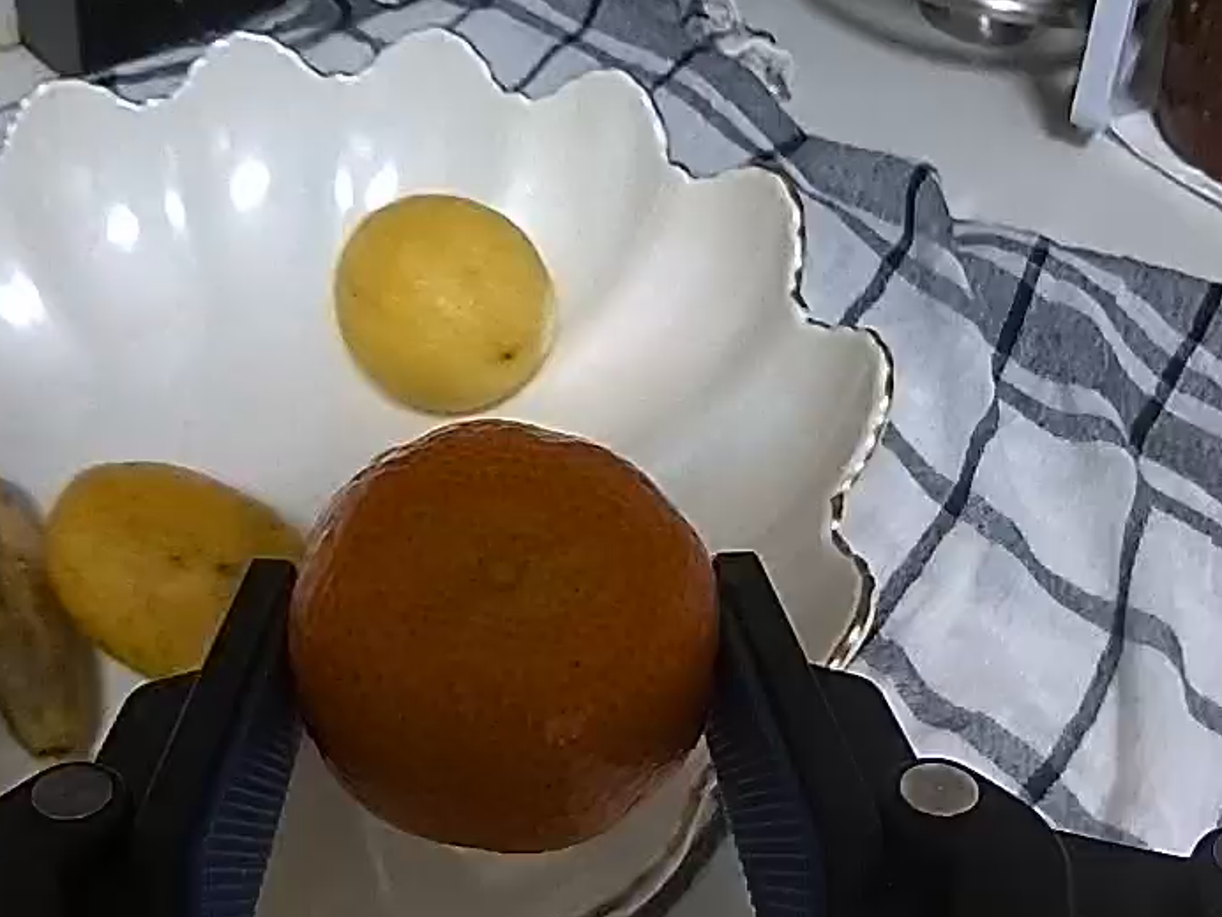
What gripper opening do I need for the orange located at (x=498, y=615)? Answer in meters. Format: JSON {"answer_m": 0.041}
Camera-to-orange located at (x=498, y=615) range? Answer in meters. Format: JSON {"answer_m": 0.095}
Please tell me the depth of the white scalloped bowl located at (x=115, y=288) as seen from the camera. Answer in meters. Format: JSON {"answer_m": 0.325}
